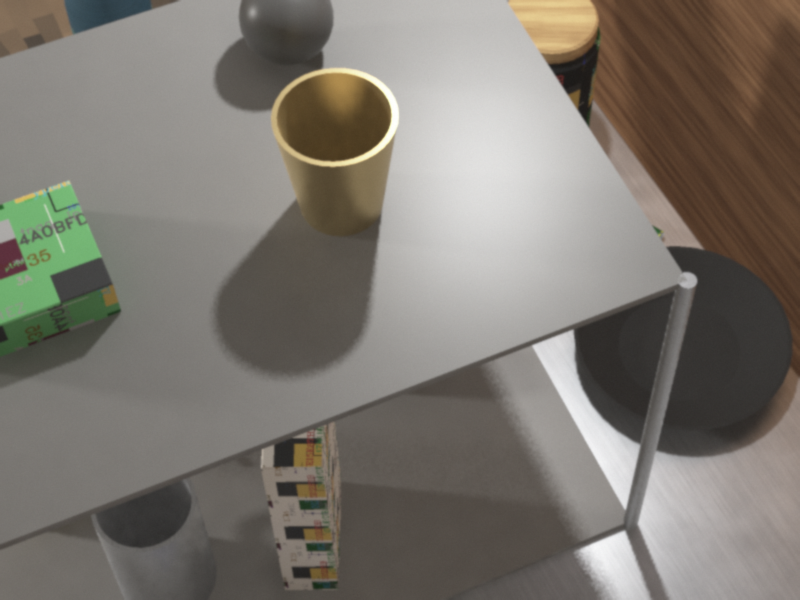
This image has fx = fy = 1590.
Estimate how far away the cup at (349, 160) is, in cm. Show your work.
Actual size ≈ 9.1 cm
Edge pixels: (318, 71), (371, 224)
Apparent size = sqrt((371 - 318)^2 + (224 - 71)^2) = 162 px
Distance = focal length * actual size / apparent size = 1590 * 9.1 / 162 = 89.3 cm
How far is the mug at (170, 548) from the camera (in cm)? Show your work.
Actual size ≈ 6.5 cm
Edge pixels: (113, 571), (207, 534)
Apparent size = sqrt((207 - 113)^2 + (571 - 534)^2) = 101 px
Distance = focal length * actual size / apparent size = 1590 * 6.5 / 101 = 102.3 cm
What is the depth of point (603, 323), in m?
1.22
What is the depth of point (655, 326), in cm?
122.2
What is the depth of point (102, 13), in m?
1.23
